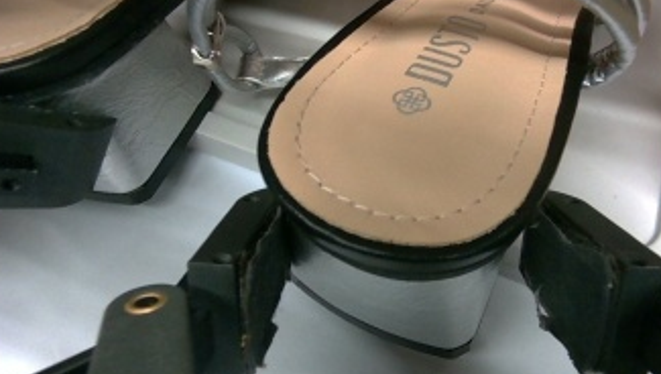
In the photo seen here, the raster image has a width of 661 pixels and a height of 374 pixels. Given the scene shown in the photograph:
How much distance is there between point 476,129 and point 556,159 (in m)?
0.014

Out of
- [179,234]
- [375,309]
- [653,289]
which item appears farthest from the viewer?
[179,234]

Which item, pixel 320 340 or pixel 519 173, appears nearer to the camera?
pixel 519 173

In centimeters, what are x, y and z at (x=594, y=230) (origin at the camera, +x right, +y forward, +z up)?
(4.4, 6.9, -0.7)

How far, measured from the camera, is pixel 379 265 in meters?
0.068

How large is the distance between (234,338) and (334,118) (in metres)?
0.040

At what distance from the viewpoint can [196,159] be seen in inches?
6.23

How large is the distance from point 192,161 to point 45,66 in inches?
2.45

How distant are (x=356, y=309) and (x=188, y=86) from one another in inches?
3.57

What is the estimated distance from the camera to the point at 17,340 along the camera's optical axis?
13.3 centimetres

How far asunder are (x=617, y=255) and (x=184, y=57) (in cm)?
12.3

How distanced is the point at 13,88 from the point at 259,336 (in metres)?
0.076

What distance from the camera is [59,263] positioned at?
0.144m

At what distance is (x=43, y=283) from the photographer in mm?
141

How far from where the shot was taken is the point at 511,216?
2.58 inches

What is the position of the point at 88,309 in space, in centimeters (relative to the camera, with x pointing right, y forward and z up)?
(-7.1, 13.5, -3.6)

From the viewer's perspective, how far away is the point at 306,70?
0.284ft

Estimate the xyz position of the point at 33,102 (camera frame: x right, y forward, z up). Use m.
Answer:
(-0.065, 0.103, 0.019)

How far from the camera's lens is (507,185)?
0.224ft

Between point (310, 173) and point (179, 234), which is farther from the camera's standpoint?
point (179, 234)

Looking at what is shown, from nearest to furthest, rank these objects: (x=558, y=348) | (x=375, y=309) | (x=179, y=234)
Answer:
(x=375, y=309)
(x=558, y=348)
(x=179, y=234)

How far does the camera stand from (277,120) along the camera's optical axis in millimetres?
80

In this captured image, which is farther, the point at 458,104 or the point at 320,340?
the point at 320,340
